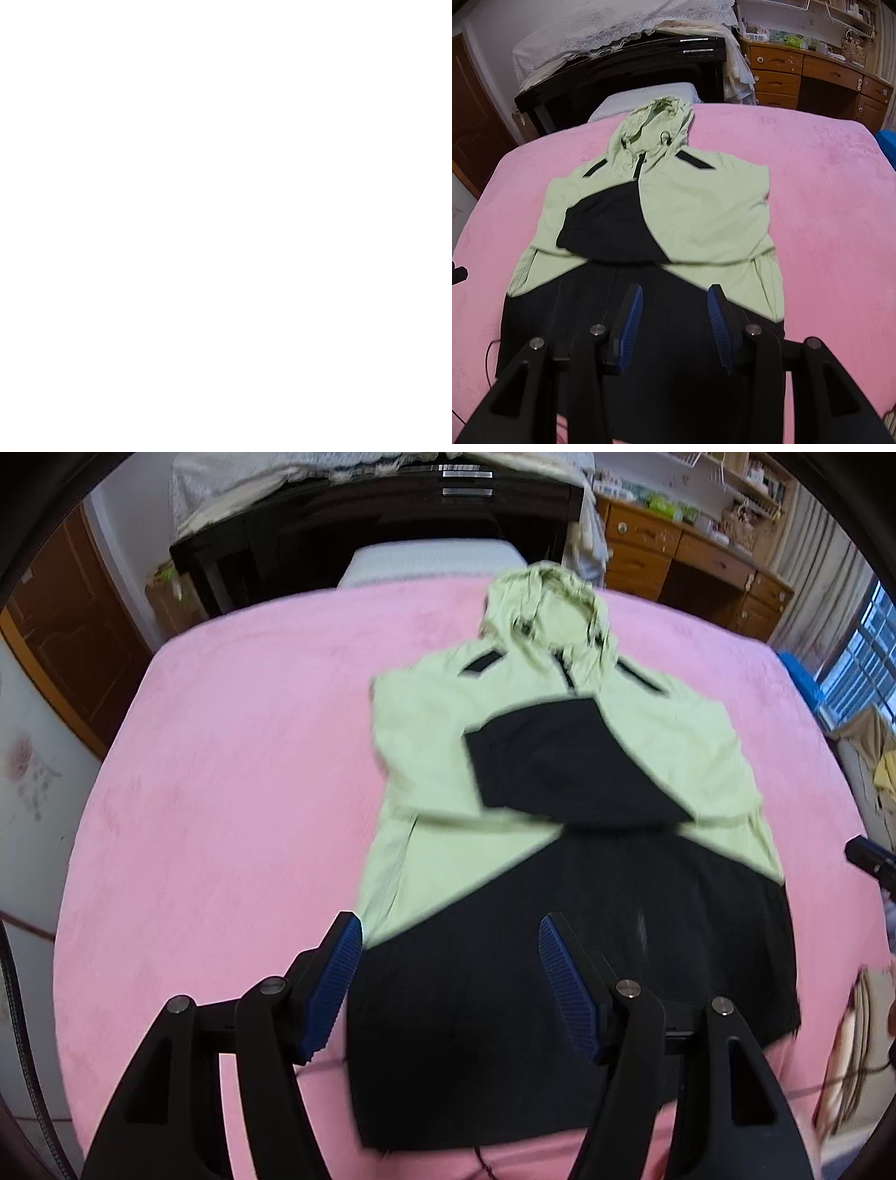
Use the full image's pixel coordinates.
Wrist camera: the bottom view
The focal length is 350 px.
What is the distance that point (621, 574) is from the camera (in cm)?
93.0

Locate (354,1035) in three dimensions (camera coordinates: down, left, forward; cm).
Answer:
(17.5, 7.7, 24.9)

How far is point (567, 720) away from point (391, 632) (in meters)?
0.302

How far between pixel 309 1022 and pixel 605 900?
11.43 inches

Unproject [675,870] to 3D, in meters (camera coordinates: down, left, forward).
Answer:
(0.042, -0.241, 0.302)

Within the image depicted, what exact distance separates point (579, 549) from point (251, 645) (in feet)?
3.552

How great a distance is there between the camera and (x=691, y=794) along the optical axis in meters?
0.339

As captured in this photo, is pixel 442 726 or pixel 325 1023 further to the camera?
pixel 442 726

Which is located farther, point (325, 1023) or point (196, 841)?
point (196, 841)

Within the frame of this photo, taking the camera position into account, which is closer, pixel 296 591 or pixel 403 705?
pixel 403 705

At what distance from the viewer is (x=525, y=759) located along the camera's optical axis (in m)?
0.345

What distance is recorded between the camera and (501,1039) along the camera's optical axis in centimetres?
24.8

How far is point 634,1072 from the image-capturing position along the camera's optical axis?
4.8 cm

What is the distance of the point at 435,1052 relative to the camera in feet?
0.800

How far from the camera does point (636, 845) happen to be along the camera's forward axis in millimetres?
317

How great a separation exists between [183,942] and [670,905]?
51.9 cm

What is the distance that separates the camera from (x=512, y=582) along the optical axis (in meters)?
0.465
